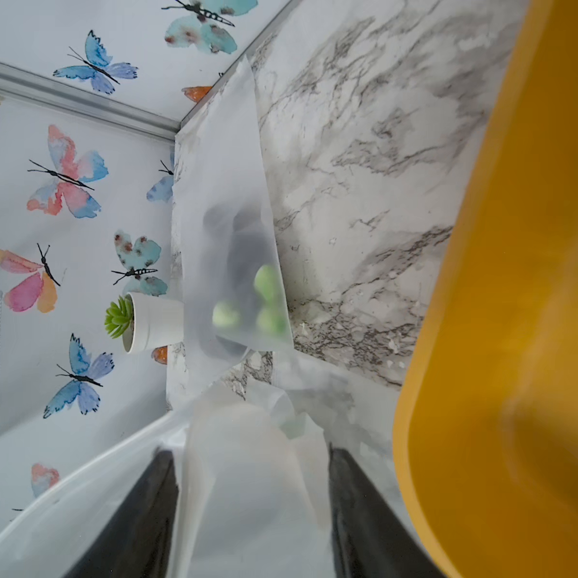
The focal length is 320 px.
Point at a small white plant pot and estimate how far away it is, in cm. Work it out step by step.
Position in the image: (154, 330)
Edge pixels: (151, 348), (156, 297)
Size in the image = √((156 − 151)² + (348 − 297)²) = 51 px
Real size ≈ 7.5 cm
Distance = focal length × real size / size in the image = 320 × 7.5 / 51 = 47.1 cm
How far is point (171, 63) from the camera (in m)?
0.480
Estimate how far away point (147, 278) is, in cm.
65.2
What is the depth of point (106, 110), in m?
0.577
